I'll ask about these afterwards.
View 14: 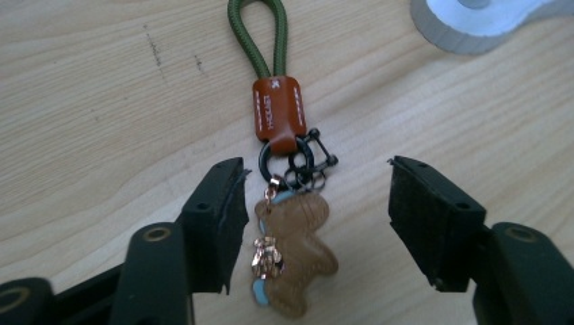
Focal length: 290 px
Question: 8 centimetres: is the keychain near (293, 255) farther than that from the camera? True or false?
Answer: True

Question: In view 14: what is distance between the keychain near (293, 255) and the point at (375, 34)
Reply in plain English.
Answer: They're about 13.2 centimetres apart.

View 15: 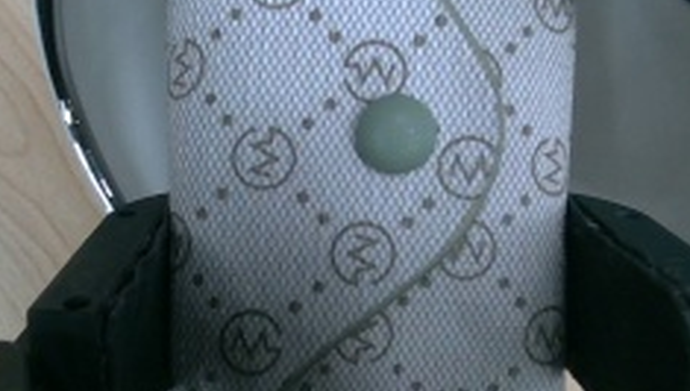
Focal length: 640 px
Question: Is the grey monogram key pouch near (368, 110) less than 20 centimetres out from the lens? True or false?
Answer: True

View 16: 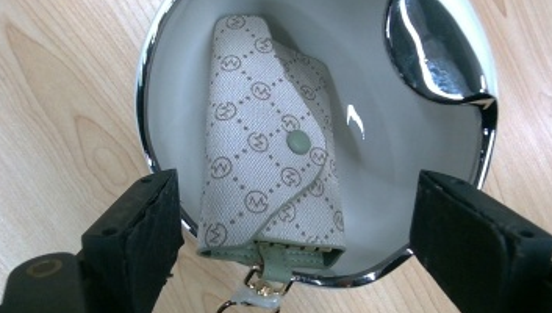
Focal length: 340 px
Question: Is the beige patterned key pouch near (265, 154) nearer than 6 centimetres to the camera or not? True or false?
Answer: False

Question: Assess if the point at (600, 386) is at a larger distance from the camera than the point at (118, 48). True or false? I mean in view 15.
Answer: False

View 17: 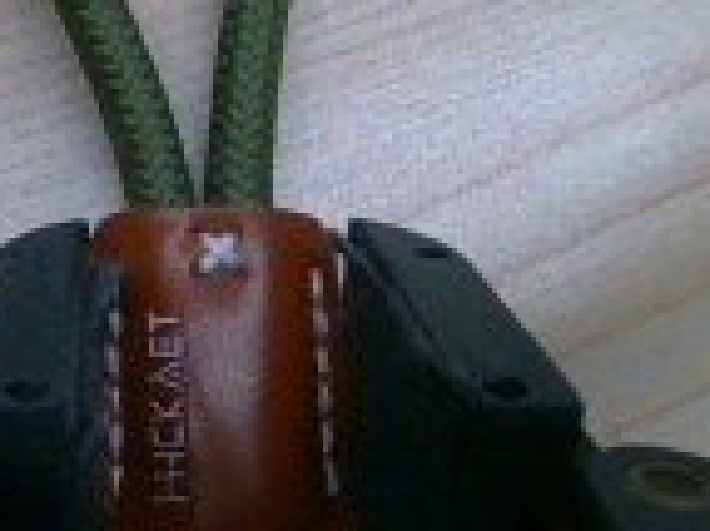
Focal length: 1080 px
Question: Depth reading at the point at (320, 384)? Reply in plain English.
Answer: The depth is 9.3 centimetres.

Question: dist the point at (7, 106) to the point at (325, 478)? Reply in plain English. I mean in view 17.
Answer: Roughly 5.7 centimetres in a straight line.

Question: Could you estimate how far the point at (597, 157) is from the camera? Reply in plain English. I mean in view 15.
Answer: 13.4 centimetres from the camera.

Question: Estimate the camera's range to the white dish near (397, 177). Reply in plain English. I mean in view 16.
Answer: Looks like 15.5 centimetres.

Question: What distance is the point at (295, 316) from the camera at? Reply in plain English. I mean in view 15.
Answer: About 8.5 centimetres.

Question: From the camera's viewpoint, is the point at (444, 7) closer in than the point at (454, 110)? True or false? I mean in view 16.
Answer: True

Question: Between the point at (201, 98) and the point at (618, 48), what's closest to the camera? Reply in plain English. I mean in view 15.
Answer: The point at (201, 98) is closer.

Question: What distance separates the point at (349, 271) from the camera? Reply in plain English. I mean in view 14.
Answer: 14.2 centimetres.

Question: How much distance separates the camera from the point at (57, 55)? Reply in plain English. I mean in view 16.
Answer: It's roughly 18.1 centimetres from the lens.

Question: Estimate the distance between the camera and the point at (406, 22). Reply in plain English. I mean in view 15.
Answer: 8.3 centimetres.

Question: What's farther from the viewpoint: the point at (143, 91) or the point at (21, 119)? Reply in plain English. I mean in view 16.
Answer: The point at (21, 119) is the farther one.

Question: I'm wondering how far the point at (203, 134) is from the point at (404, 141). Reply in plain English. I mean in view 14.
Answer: Just about 10.7 centimetres.

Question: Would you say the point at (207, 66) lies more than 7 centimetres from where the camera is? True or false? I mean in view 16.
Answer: True

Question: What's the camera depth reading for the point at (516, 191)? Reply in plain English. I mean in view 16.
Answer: The point at (516, 191) sits about 25.5 centimetres away.

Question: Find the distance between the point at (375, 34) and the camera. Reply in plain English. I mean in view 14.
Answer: About 17.1 centimetres.

